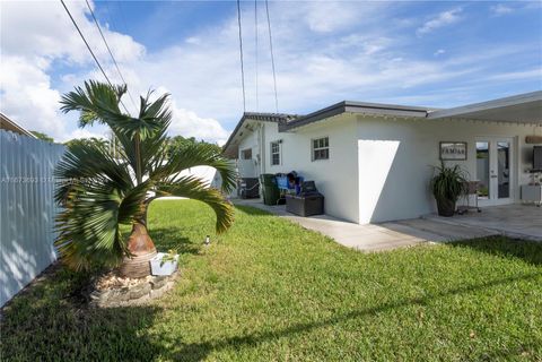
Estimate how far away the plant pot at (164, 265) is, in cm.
396.9
